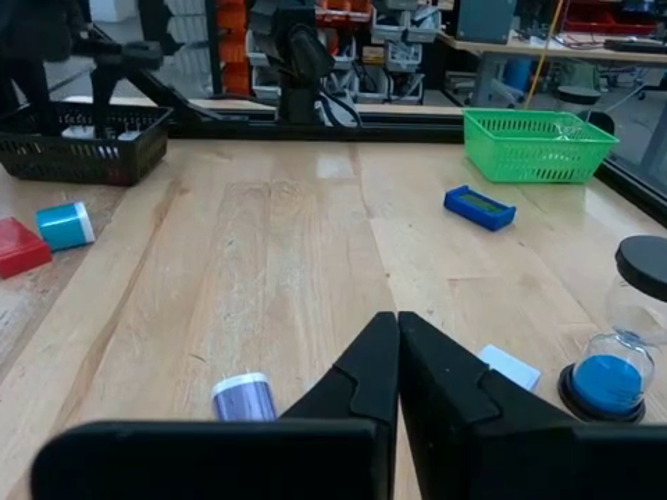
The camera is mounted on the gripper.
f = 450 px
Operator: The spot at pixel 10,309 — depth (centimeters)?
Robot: 30.8 cm or so.
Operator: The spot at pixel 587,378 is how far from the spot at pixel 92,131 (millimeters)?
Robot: Around 550 mm, point to point.
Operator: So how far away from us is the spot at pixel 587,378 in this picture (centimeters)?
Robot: It's roughly 24.7 cm from the lens.
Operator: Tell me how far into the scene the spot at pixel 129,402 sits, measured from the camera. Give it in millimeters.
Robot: 249 mm or so.
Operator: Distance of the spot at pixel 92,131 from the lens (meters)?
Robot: Roughly 0.531 m.
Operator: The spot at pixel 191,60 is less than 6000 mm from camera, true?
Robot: Yes.
